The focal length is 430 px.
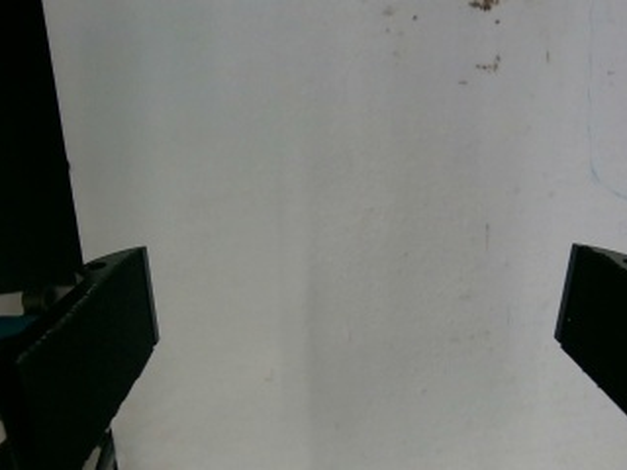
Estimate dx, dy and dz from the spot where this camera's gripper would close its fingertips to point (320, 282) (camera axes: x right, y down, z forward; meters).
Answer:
(-0.004, 0.022, 0.142)

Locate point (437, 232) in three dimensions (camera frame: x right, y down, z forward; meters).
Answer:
(0.074, -0.002, 0.255)

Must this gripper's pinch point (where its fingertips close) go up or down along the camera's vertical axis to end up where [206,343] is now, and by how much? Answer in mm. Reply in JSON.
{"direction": "down", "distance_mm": 59}

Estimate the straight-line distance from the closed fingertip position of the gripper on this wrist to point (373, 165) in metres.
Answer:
0.144

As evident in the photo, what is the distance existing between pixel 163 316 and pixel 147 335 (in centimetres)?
16.8

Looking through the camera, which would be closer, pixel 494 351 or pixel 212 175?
pixel 212 175

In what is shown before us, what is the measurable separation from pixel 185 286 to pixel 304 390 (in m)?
0.097

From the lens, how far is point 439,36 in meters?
0.238

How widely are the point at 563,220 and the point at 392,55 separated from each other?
14.3 cm

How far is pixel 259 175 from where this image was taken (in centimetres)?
24.3

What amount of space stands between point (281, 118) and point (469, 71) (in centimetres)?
11.0

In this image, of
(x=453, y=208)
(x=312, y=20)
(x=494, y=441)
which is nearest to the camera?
(x=312, y=20)

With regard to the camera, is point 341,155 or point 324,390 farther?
point 324,390

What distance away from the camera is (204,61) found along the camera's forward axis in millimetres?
232

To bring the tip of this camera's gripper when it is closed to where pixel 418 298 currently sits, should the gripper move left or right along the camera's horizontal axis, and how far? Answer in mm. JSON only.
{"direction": "right", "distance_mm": 56}

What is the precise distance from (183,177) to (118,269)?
166 millimetres

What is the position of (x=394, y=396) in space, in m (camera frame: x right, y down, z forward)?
(0.051, 0.102, 0.269)

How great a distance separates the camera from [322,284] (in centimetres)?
25.4

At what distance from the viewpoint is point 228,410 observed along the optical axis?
26.3 cm

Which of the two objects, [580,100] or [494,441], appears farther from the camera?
[494,441]

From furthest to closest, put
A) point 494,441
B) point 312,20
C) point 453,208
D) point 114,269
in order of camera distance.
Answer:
1. point 494,441
2. point 453,208
3. point 312,20
4. point 114,269

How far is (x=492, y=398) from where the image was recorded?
0.899ft

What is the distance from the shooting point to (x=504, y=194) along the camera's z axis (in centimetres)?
25.4

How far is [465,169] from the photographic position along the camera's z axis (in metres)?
0.250

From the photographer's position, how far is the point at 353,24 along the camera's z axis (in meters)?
0.234

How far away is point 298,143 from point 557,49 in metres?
0.158

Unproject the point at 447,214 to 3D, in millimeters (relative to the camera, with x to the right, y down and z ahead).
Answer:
(80, -12, 253)
